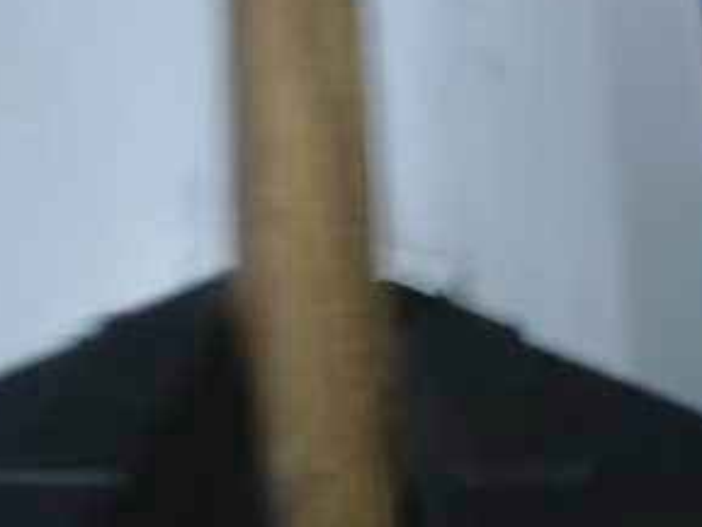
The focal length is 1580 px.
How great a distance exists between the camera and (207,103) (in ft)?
1.22

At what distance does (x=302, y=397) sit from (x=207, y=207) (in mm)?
232

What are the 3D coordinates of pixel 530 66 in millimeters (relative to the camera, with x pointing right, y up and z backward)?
(47, 51, -408)

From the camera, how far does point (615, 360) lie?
0.38 m

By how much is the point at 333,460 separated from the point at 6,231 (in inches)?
9.01

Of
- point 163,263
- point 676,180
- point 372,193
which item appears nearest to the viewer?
point 372,193

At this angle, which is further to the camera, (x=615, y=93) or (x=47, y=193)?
(x=615, y=93)

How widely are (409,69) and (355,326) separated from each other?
27.5 centimetres

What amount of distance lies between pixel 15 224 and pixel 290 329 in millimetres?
226

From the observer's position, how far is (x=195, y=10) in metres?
0.38

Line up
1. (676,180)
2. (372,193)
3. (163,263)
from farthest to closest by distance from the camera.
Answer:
(676,180), (163,263), (372,193)

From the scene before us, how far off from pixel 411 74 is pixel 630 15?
7.2 cm

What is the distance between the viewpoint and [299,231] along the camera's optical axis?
0.13 m

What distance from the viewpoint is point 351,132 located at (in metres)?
0.13

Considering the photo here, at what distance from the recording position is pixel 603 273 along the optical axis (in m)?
0.39

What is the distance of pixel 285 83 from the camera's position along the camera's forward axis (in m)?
0.13

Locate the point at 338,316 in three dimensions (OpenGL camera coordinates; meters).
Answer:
(-0.001, -0.004, -0.126)

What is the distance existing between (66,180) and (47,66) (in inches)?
1.18

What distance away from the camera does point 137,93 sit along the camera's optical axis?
36.6 cm

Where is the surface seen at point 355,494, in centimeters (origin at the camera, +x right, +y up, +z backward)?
(0.0, -1.8, -12.4)

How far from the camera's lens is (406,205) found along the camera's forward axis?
37.6 cm

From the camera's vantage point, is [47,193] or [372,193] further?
[47,193]
